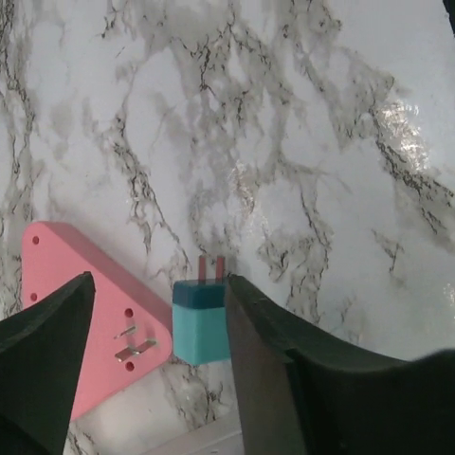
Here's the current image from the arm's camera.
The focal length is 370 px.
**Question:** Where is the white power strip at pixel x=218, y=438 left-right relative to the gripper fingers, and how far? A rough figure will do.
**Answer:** 3 cm to the right, approximately.

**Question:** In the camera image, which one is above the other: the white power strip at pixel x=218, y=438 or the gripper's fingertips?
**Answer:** The gripper's fingertips appear above the white power strip at pixel x=218, y=438 in the camera image.

